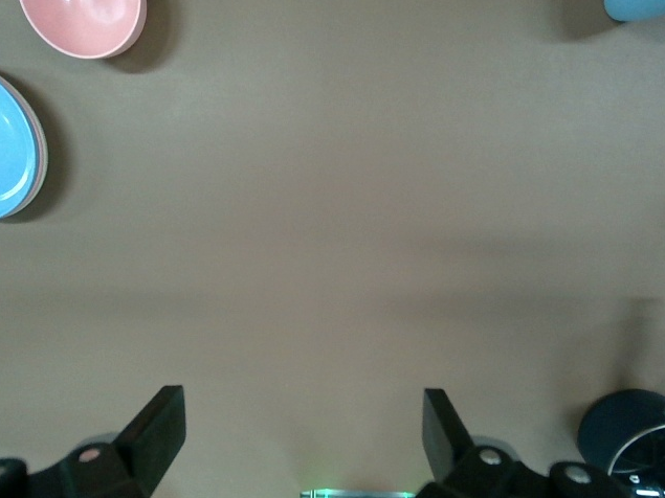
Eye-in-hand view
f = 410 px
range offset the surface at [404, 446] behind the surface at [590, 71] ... 0.142 meters
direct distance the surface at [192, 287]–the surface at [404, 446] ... 0.414 meters
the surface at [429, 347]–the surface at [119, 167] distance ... 0.503 meters
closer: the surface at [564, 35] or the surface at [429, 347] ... The surface at [564, 35]
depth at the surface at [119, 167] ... 0.543 meters
